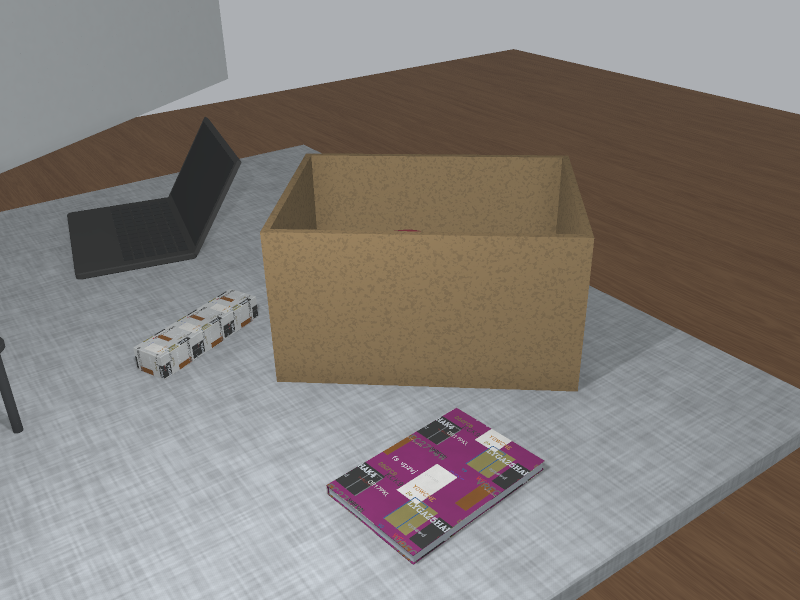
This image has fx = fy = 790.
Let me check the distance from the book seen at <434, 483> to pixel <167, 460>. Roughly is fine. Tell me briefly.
They're about 13 inches apart.
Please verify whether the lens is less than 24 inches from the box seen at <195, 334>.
Nope
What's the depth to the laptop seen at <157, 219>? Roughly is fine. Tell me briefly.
It's 61 inches away.
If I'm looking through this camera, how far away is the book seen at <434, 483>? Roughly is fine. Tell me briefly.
About 34 inches.
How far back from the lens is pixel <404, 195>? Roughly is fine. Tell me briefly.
Approximately 49 inches.
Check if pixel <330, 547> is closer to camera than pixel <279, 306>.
Yep
